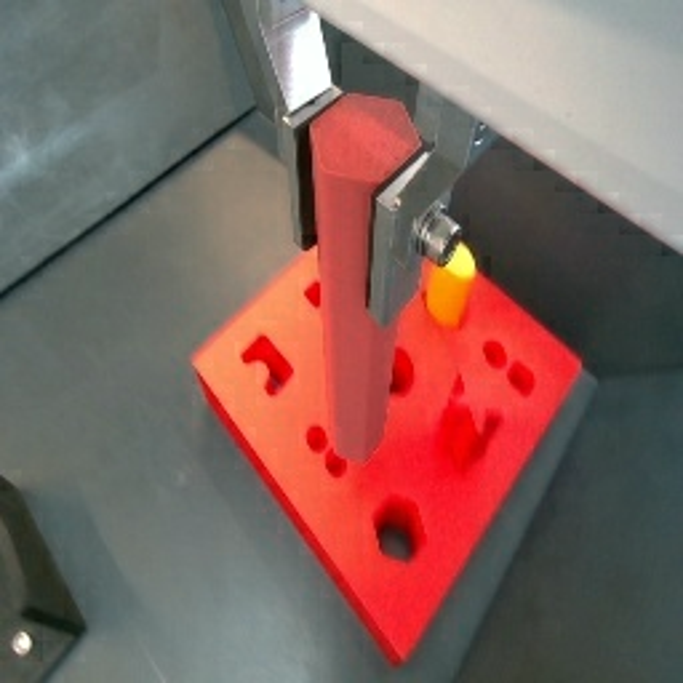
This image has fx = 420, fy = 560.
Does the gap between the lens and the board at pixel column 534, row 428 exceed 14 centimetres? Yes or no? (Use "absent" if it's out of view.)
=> Yes
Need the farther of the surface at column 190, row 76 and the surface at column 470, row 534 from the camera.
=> The surface at column 190, row 76
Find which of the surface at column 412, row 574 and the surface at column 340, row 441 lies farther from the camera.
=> The surface at column 412, row 574
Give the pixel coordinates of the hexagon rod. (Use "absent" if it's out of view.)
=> column 358, row 321
